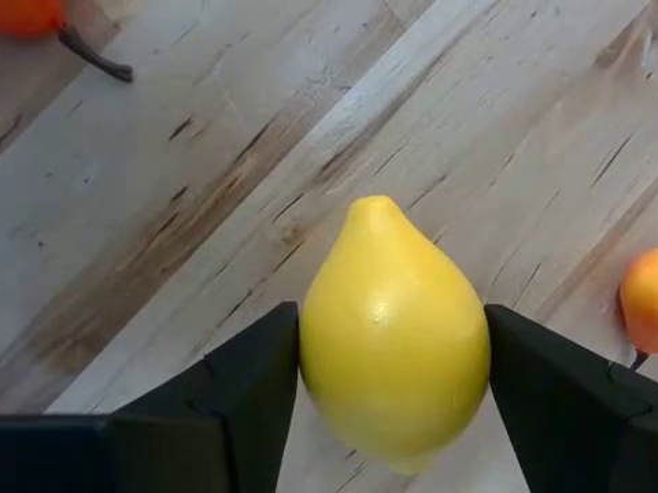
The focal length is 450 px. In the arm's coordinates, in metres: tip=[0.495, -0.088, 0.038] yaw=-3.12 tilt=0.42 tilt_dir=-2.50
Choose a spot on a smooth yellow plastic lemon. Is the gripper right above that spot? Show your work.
Smooth yellow plastic lemon: pixel (394, 343)
Spot straight below the gripper: (389, 327)
Offset right in the picture ≈ -0.010 m
Offset up in the picture ≈ 0.004 m
Picture right, in the arm's axes = (cos(yaw), sin(yaw)) = (cos(-3.12), sin(-3.12)) = (-1.000, -0.022)
Picture up, in the arm's axes = (-sin(yaw), cos(yaw)) = (0.022, -1.000)
Move = offset right × picture right + offset up × picture up = -0.010 × (-1.000, -0.022) + 0.004 × (0.022, -1.000) = (0.010, -0.004) m
Target = tip + move = (0.495, -0.088) + (0.010, -0.004) = (0.505, -0.092) m
Distance to move = √(0.010² + (-0.004)²) = 0.011 m
Lined up (within 0.02 m)? 0.011 < 0.02, so yes
